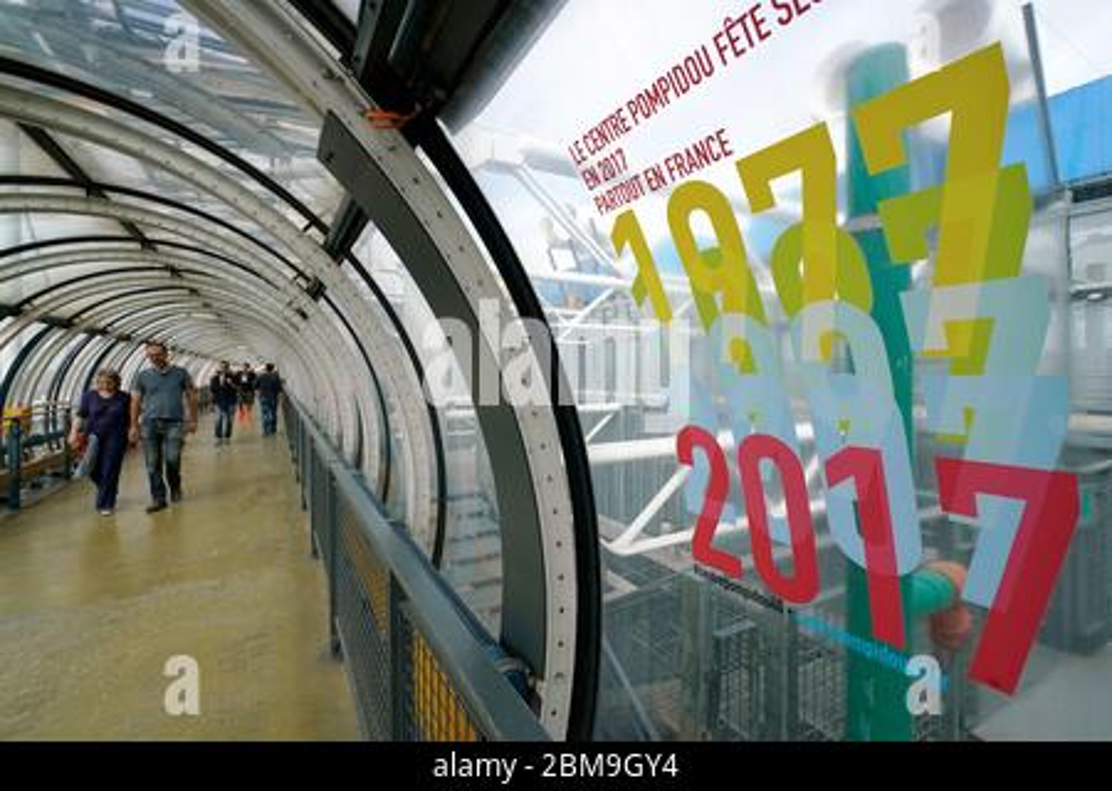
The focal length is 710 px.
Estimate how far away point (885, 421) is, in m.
1.791
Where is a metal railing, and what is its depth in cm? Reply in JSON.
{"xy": [399, 616], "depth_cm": 289.8}
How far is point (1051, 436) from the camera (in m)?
1.512
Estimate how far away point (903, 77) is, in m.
1.643
